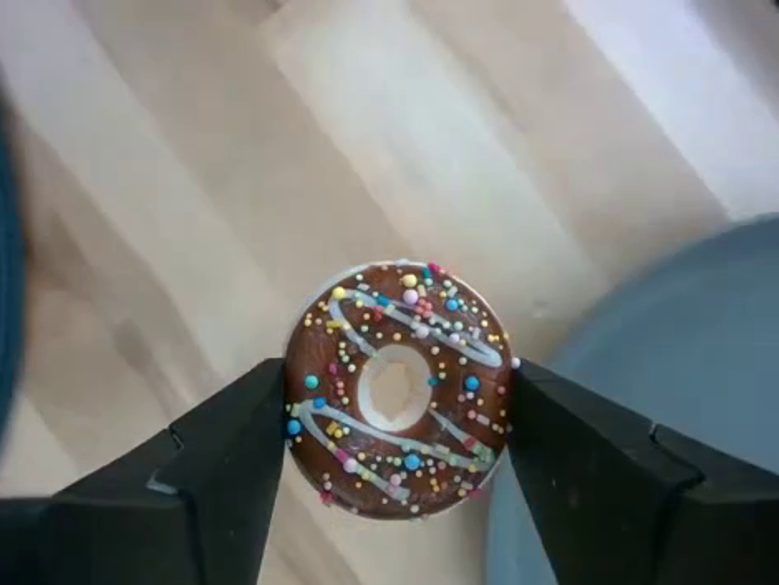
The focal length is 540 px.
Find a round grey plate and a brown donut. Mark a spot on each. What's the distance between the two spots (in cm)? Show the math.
Round grey plate: at (733, 345), depth ~ 16.4 cm
Brown donut: at (395, 466), depth ~ 9.7 cm
Gap across the image ~ 11.0 cm
Depth gap = 16.4 - 9.7 = 6.7 cm
Distance = sqrt(gap across the image**2 + depth gap**2) = sqrt(11.0**2 + 6.7**2) = 12.9 cm
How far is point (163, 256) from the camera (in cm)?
17.8
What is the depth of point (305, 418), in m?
0.097
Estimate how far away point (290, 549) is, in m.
0.173
